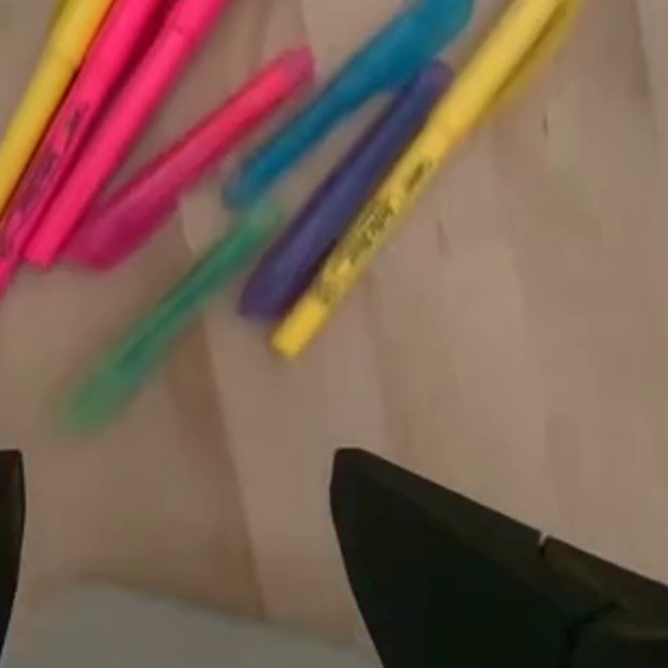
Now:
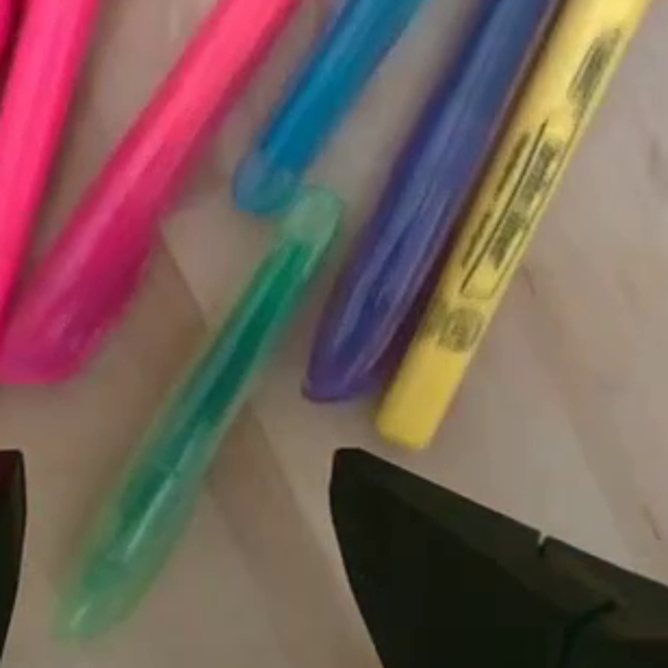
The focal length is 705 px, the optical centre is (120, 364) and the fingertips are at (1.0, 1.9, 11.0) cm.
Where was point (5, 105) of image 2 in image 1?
[114, 105]
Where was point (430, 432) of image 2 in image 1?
[299, 349]
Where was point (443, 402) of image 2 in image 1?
[310, 333]
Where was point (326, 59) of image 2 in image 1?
[287, 136]
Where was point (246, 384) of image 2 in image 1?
[205, 298]
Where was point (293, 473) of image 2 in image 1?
[215, 357]
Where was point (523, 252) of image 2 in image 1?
[367, 261]
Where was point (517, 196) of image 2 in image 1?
[369, 229]
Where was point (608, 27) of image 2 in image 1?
[426, 158]
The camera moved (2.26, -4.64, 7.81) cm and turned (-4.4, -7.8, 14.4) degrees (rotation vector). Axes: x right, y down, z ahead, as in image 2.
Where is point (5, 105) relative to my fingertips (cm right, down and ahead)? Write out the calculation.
In image 1: (114, 105)
Lens distortion: small
With the camera's turn undone = (114, 105) rotated by (4.4, 7.8, -14.4) degrees = (137, 39)
Shift in x = 137 - 5 = 132 px
Pixels from centre = 137 - 120 = 17 px
Depth = (focal length × move right - pixels from centre × move ahead) / shift = (705 × 2.26 - 17 × 7.81) / 132 = (1593.3 - 132.77) / 132 = 1460.53 / 132 = 11.1 cm
Right of the camera = (x - centre x) × depth / focal length = (5 - 120) × 11.1 / 705 = -1.8 cm
Down from the camera = (y - centre y) × depth / focal length = (105 - 364) × 11.1 / 705 = -4.1 cm
From the fingertips = (right, down, depth) - fingertips = (-1.8, -4.1, 11.1) - (1.0, 1.9, 11.0) = (-2.8, -6.0, 0.1) cm
Would the fingertips close on that exact spot? no
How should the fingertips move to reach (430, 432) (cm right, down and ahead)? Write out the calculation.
In image 1: (299, 349)
Lens distortion: small
With the camera's turn undone = (299, 349) rotated by (4.4, 7.8, -14.4) degrees = (389, 234)
Shift in y = 234 - 432 = -198 px
Pixels from centre = 234 - 364 = -130 px
Depth = (focal length × move down - pixels from centre × move ahead) / shift = (705 × (-4.64) - (-130) × 7.81) / (-198) = (-3271.2 - (-1015.3)) / (-198) = -2255.9 / (-198) = 11.4 cm
Right of the camera = (x - centre x) × depth / focal length = (430 - 120) × 11.4 / 705 = 5.0 cm
Down from the camera = (y - centre y) × depth / focal length = (432 - 364) × 11.4 / 705 = 1.1 cm
From the fingertips = (right, down, depth) - fingertips = (5.0, 1.1, 11.4) - (1.0, 1.9, 11.0) = (4.0, -0.8, 0.4) cm
Would the fingertips close on that exact spot? maybe
